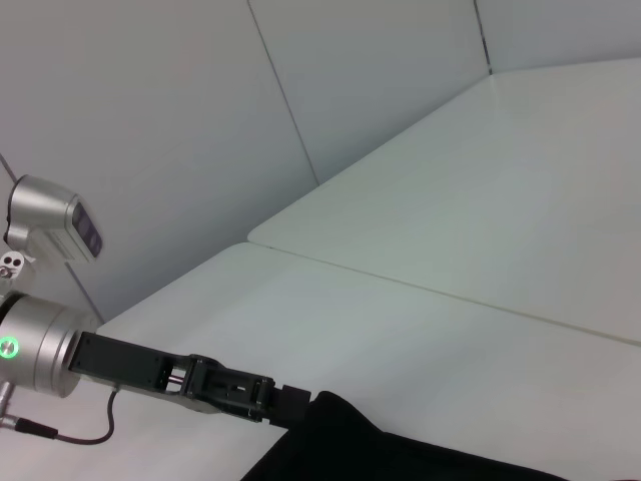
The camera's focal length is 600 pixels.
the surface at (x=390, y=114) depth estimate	1.026 m
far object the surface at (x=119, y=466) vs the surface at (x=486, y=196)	the surface at (x=486, y=196)
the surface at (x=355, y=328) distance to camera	0.544 m
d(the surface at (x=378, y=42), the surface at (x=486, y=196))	0.407 m
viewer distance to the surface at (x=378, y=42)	0.976 m
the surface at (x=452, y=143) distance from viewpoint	0.874 m
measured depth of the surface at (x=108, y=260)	0.839 m
